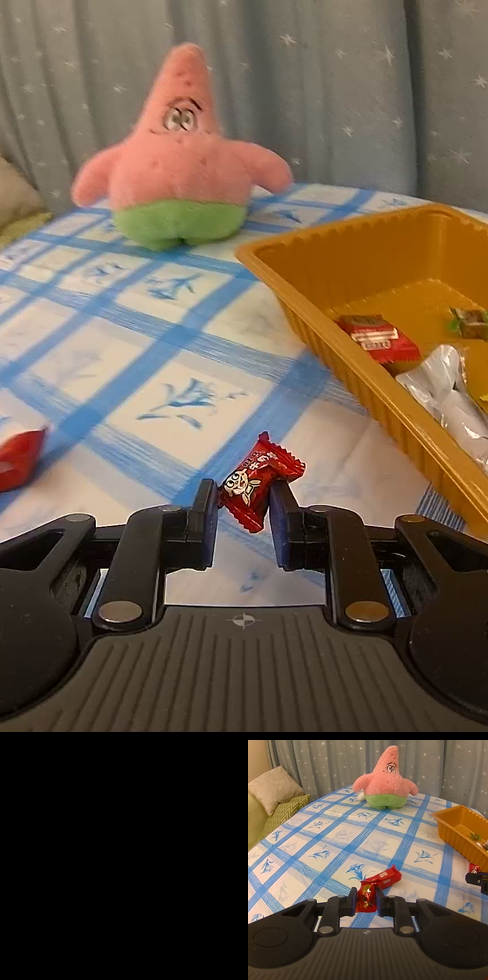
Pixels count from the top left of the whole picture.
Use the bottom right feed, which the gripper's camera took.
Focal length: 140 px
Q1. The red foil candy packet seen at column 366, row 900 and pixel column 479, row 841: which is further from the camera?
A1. Pixel column 479, row 841.

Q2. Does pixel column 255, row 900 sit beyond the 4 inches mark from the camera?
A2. Yes.

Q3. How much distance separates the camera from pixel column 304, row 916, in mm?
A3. Approx. 68 millimetres.

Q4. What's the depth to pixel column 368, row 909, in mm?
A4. Approx. 140 millimetres.

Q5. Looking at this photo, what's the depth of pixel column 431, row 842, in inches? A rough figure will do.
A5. Approx. 14 inches.

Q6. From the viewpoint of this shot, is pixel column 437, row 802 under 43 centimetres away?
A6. No.

